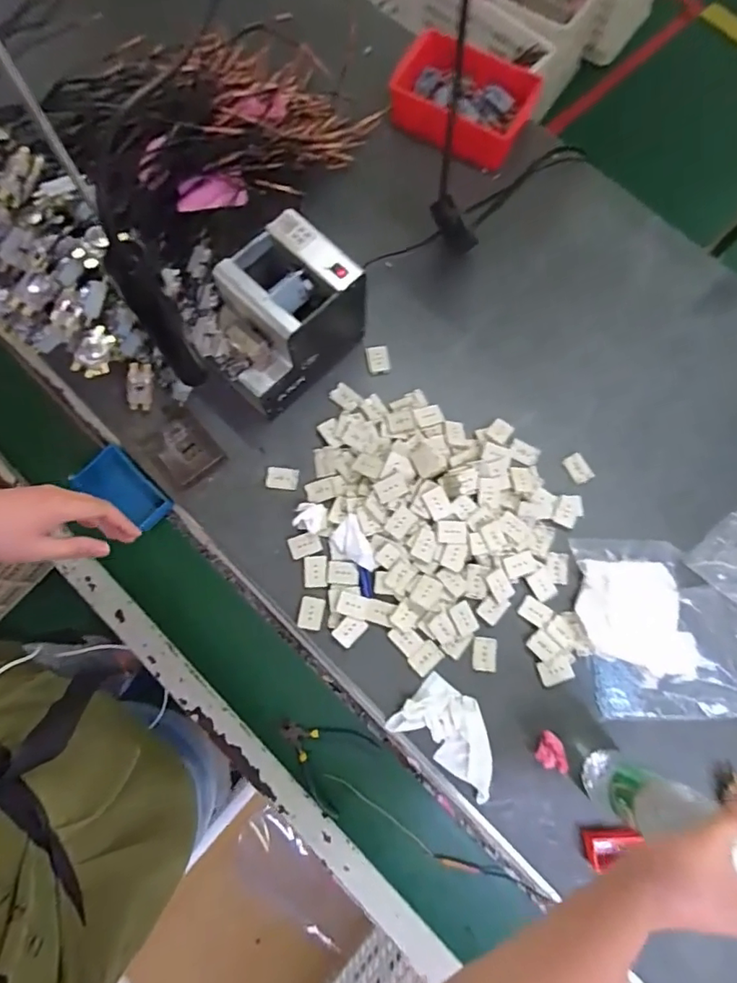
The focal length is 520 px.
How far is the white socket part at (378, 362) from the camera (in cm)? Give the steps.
Edge pixels: (375, 346), (381, 375)
True span ≈ 4.0 cm
Span in the image = √((381 - 375)² + (375 - 346)²) = 30 px
Distance = focal length · true span / span in the image = 520 · 4.0 / 30 = 69.3 cm
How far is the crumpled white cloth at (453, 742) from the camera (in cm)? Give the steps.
Edge pixels: (389, 718), (489, 799)
True span ≈ 14.7 cm
Span in the image = √((489 - 389)² + (799 - 718)²) = 129 px
Distance = focal length · true span / span in the image = 520 · 14.7 / 129 = 59.3 cm
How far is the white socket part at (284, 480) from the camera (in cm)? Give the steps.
Edge pixels: (265, 479), (299, 479)
True span ≈ 4.4 cm
Span in the image = 299 - 265 = 34 px
Distance = focal length · true span / span in the image = 520 · 4.4 / 34 = 67.3 cm
